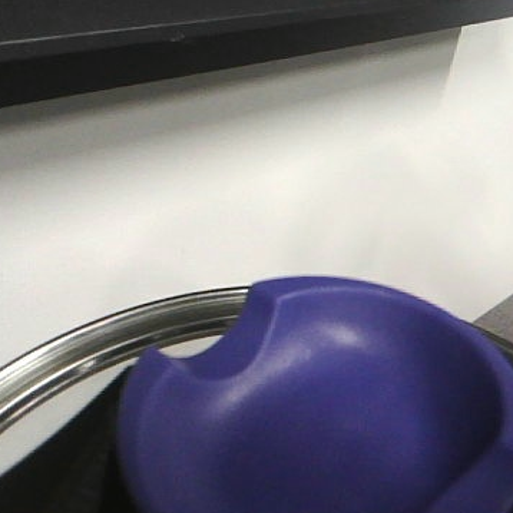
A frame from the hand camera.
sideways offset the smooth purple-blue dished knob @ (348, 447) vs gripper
0.002 m to the right

